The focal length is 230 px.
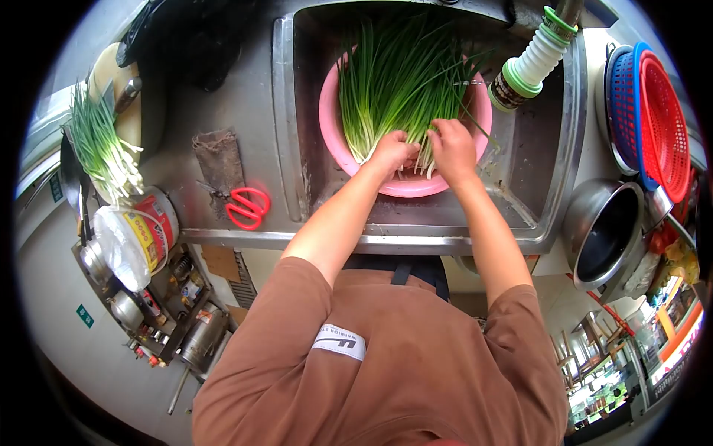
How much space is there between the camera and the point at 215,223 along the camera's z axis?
0.541 meters

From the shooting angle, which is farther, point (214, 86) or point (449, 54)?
point (449, 54)

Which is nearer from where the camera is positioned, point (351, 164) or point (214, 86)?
point (214, 86)

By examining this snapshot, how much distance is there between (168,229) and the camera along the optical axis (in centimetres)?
42.1

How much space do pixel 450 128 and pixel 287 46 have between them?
12.10 inches

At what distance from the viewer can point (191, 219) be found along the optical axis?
518 mm

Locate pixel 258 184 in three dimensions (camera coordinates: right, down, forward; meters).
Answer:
(-0.205, -0.087, 0.406)

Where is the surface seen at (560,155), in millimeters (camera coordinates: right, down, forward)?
(405, -151, 324)

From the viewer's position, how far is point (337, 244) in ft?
1.095

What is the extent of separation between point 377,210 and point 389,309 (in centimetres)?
25.4

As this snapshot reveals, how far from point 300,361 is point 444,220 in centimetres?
37.2

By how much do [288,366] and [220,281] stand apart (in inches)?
78.91

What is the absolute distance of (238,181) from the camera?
15.13 inches

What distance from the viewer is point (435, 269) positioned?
60.4cm

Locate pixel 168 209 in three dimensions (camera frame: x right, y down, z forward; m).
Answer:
(-0.489, -0.048, 0.417)

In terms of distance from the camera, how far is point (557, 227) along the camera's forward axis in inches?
15.67

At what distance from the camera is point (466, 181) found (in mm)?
356

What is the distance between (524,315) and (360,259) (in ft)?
1.405

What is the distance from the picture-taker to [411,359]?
0.216m

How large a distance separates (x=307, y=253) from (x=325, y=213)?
0.066 metres

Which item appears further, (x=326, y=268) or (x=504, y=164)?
(x=504, y=164)

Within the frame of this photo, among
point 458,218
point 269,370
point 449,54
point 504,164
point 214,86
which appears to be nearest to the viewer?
point 269,370

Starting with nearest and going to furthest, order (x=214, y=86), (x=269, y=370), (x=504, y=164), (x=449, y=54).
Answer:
(x=269, y=370) → (x=214, y=86) → (x=449, y=54) → (x=504, y=164)
